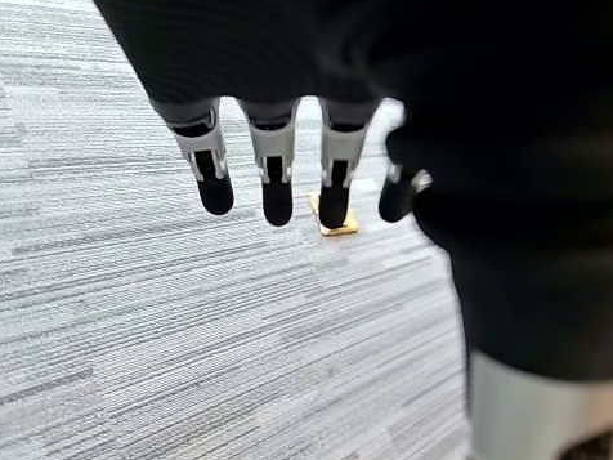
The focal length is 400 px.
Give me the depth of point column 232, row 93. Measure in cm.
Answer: It's about 9.5 cm away.
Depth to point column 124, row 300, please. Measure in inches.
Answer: Point column 124, row 300 sits about 24.6 in away.
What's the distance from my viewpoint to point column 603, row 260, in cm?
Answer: Depth: 5.3 cm.
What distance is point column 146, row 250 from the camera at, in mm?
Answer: Roughly 674 mm from the viewpoint.
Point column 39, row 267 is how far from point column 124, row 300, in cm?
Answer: They're about 11.7 cm apart.
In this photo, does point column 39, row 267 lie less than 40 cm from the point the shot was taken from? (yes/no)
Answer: No
